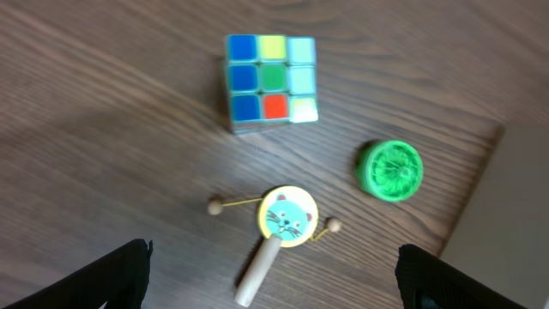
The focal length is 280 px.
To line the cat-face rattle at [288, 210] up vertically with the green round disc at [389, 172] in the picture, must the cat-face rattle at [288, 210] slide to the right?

yes

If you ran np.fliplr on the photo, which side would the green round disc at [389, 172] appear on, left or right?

left

